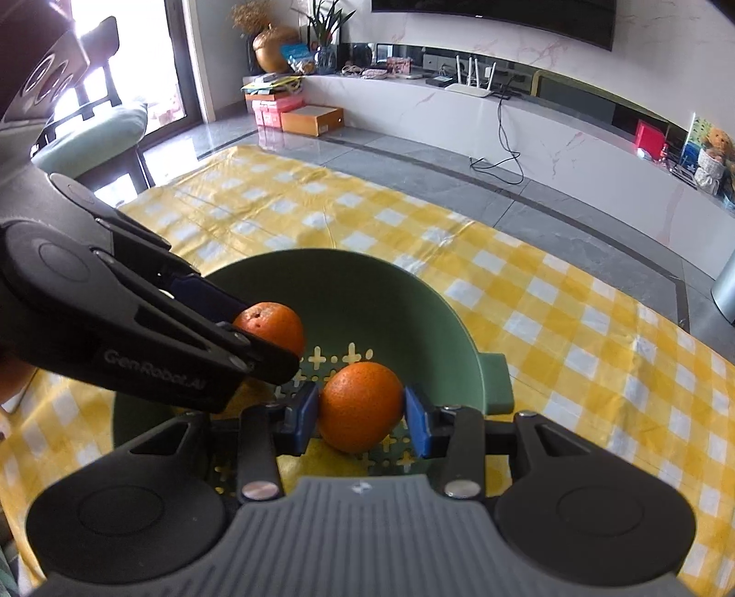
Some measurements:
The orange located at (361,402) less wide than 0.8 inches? nope
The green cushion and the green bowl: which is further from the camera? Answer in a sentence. The green cushion is the farther one.
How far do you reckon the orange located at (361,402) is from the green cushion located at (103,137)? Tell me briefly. Around 34.6 inches.
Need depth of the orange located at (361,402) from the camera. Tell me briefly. Around 5.2 inches.
